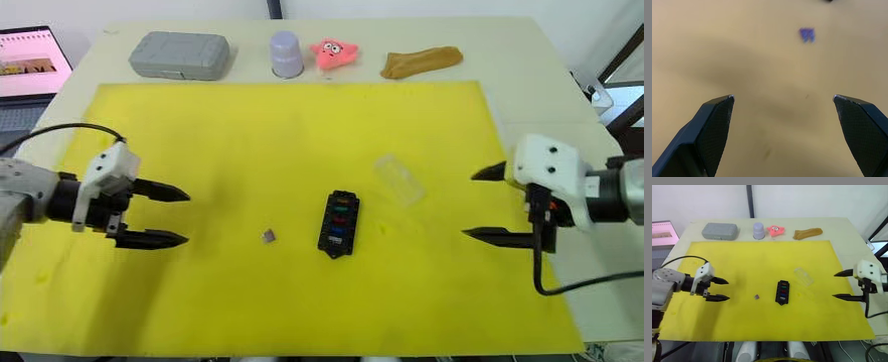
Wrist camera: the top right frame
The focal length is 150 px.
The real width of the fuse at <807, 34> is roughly 2.0 cm.
